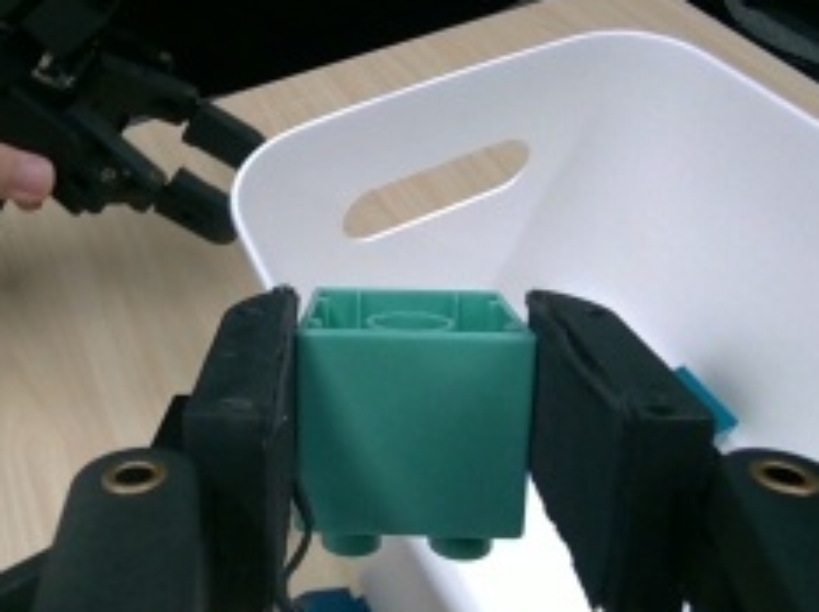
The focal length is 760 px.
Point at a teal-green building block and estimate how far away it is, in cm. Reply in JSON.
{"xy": [411, 414], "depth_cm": 9.6}
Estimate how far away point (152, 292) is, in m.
0.40
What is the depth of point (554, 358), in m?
0.09
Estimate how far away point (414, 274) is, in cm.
32.3
